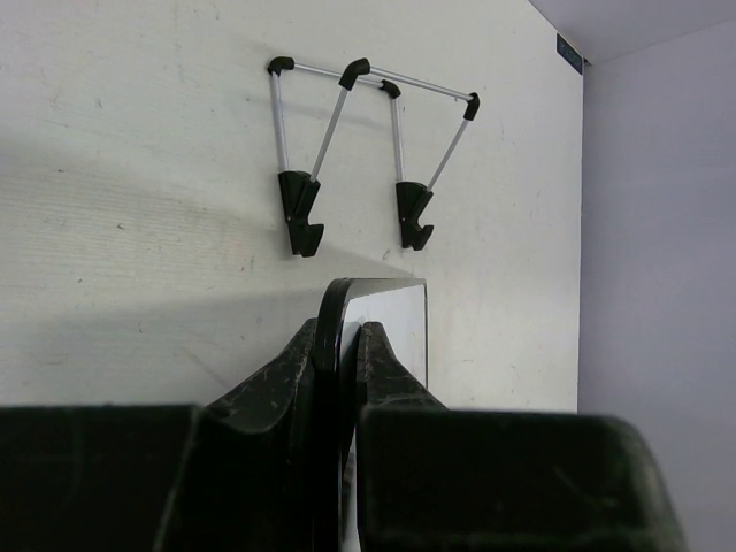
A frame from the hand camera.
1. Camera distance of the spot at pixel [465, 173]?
about 57.1 cm
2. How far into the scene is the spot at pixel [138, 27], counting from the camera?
about 31.0 cm
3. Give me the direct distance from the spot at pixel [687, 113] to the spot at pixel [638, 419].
about 52.6 cm
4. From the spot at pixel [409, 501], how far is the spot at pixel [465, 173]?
about 57.3 cm
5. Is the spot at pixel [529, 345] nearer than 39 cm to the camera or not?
no
